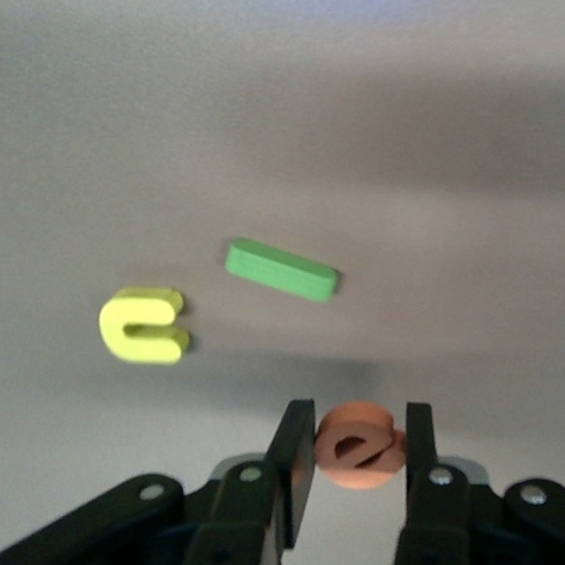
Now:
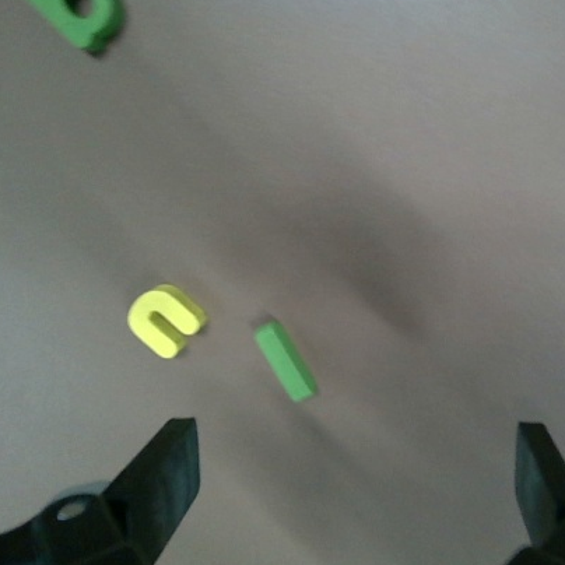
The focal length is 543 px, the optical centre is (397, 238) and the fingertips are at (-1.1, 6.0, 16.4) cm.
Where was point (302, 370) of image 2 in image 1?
[305, 266]
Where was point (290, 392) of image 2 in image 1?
[309, 295]
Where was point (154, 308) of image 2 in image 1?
[123, 322]
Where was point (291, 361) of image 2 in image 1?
[285, 265]
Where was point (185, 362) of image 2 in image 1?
[202, 353]
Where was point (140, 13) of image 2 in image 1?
out of view
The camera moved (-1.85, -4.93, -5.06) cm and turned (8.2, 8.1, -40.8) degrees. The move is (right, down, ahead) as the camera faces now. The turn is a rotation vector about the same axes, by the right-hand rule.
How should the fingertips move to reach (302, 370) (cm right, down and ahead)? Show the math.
In image 1: (305, 266)
Lens distortion: small
With the camera's turn undone = (305, 266) rotated by (-8.2, -8.1, 40.8) degrees = (206, 243)
Parallax in y = 243 - 370 = -127 px
Pixels from centre = 243 - 238 = 5 px
Depth = (focal length * move down - pixels from centre * move ahead) / parallax = (543 * (-4.93) - 5 * (-5.06)) / (-127) = (-2676.99 - (-25.3)) / (-127) = -2651.69 / (-127) = 20.9 cm
Right of the camera = (x - centre x) * depth / focal length = (302 - 397) * 20.9 / 543 = -3.7 cm
Down from the camera = (y - centre y) * depth / focal length = (370 - 238) * 20.9 / 543 = 5.1 cm
Offset = (right, down, depth) - fingertips = (-3.7, 5.1, 20.9) - (-1.1, 6.0, 16.4) = (-2.6, -0.9, 4.5) cm
Between the fingers? no
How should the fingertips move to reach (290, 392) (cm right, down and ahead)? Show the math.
In image 1: (309, 295)
Lens distortion: small
With the camera's turn undone = (309, 295) rotated by (-8.2, -8.1, 40.8) degrees = (188, 269)
Parallax in y = 269 - 392 = -123 px
Pixels from centre = 269 - 238 = 31 px
Depth = (focal length * move down - pixels from centre * move ahead) / parallax = (543 * (-4.93) - 31 * (-5.06)) / (-123) = (-2676.99 - (-156.86)) / (-123) = -2520.13 / (-123) = 20.5 cm
Right of the camera = (x - centre x) * depth / focal length = (290 - 397) * 20.5 / 543 = -4.0 cm
Down from the camera = (y - centre y) * depth / focal length = (392 - 238) * 20.5 / 543 = 5.8 cm
Offset = (right, down, depth) - fingertips = (-4.0, 5.8, 20.5) - (-1.1, 6.0, 16.4) = (-2.9, -0.2, 4.1) cm
Between the fingers? no
